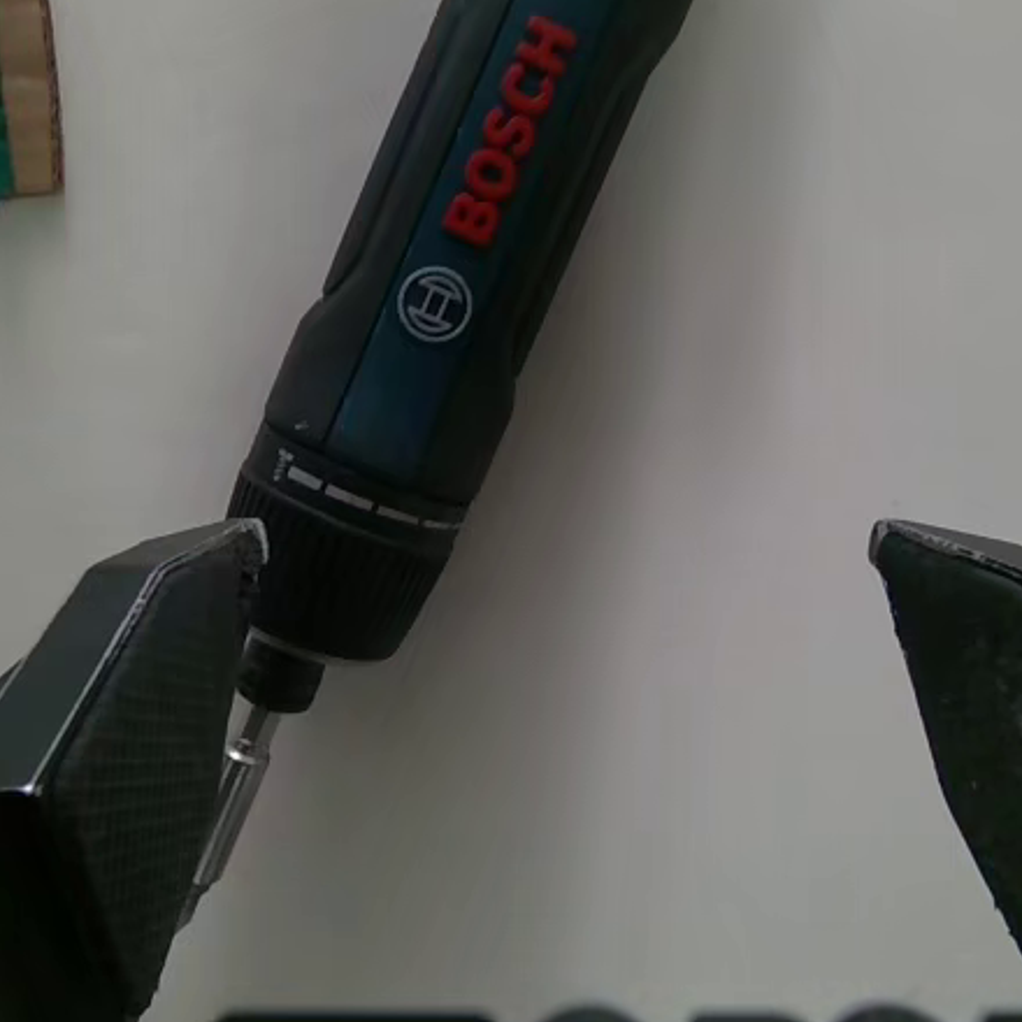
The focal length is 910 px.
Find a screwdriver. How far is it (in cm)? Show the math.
Pixel: (396, 389)
Opposite edges: (285, 360), (494, 451)
Apparent size = sqrt((494 - 285)^2 + (451 - 360)^2) = 228 px
Actual size: about 3.8 cm
Distance = focal length * actual size / apparent size = 910 * 3.8 / 228 = 15.2 cm
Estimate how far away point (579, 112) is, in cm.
14.3
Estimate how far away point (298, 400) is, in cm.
15.0
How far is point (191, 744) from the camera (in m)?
0.081
